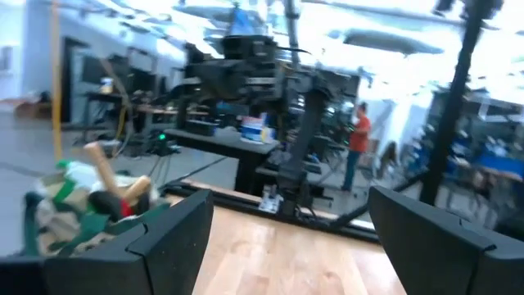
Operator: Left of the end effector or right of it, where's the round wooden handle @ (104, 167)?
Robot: left
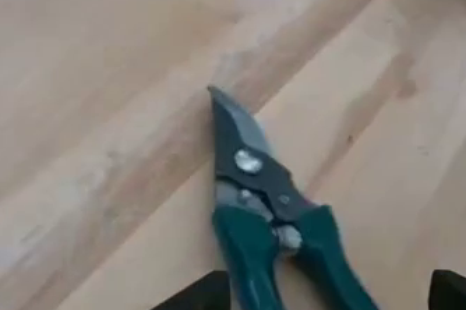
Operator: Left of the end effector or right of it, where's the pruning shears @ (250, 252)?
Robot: left
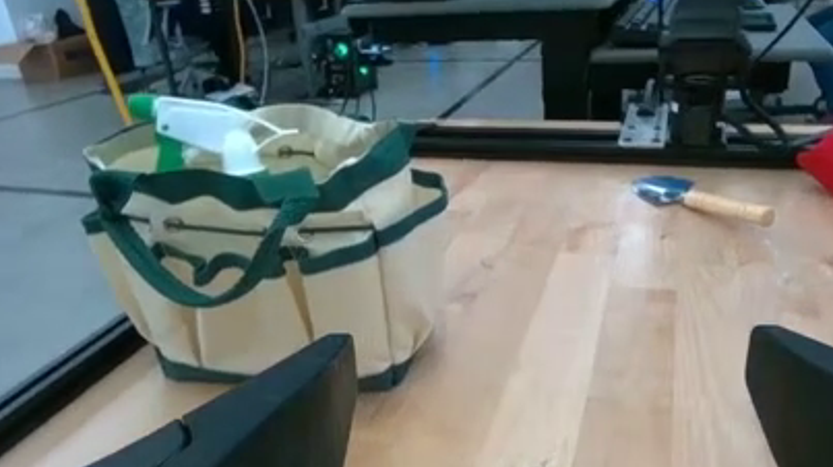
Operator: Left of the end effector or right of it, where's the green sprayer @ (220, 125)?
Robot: left
